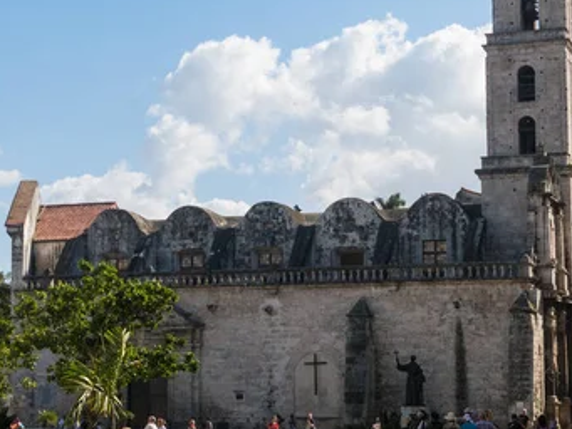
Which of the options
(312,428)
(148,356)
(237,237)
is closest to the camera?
(148,356)

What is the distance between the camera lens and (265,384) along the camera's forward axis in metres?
45.6

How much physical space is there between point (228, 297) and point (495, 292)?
8.65 m

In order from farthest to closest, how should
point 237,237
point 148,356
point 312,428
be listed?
1. point 237,237
2. point 312,428
3. point 148,356

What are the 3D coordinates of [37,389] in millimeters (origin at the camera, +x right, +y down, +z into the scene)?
(-8240, 5820, 47238)

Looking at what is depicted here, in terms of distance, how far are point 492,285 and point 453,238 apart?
269 cm

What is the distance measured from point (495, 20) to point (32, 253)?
1796 centimetres

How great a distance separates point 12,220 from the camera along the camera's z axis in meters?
49.5

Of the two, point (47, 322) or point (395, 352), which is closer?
point (47, 322)

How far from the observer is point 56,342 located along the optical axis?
114ft

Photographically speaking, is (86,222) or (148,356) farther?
(86,222)

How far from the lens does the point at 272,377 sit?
45.5 m

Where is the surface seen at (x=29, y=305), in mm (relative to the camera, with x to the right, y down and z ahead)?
(-6398, 2282, 35419)

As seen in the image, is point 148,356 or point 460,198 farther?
point 460,198

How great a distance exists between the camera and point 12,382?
4801cm

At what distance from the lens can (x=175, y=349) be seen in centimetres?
4125

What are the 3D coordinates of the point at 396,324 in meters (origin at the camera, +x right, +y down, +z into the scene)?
(3.42, 3.40, 44.43)

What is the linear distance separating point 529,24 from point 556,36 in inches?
60.7

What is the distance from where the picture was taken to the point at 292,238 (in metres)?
47.6

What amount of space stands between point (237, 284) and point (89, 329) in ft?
41.0

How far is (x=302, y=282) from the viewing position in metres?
45.4

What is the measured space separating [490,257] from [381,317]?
405 centimetres

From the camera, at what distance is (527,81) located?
157 feet
